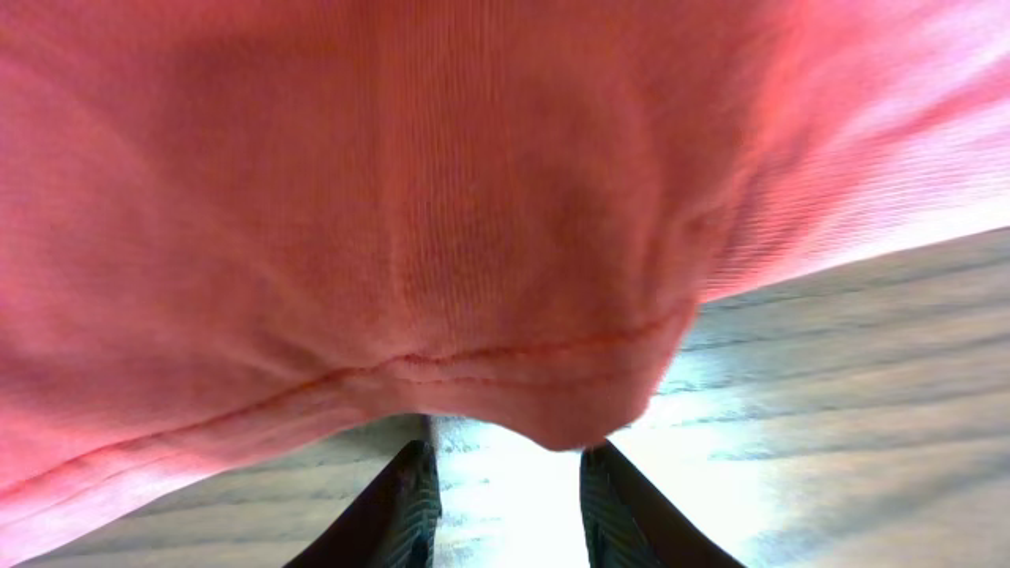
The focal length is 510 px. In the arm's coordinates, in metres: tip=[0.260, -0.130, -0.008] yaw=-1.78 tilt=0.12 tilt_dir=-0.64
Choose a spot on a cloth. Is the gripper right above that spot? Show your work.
Cloth: at (370, 210)
Spot straight below the gripper: (502, 448)
Gap right in the image ≈ -0.020 m
Gap up in the image ≈ 0.048 m
Image right, in the arm's axes = (cos(yaw), sin(yaw)) = (cos(-1.78), sin(-1.78)) = (-0.208, -0.978)
Image up, in the arm's axes = (-sin(yaw), cos(yaw)) = (0.978, -0.208)
Move = gap right * image right + gap up * image up = -0.020 * (-0.208, -0.978) + 0.048 * (0.978, -0.208) = (0.051, 0.010) m
Goal = tip + move = (0.260, -0.130) + (0.051, 0.010) = (0.311, -0.120) m
Length of the move = sqrt(0.051^2 + 0.010^2) = 0.052 m
Lined up (within 0.02 m)? 0.052 >= 0.02, so no
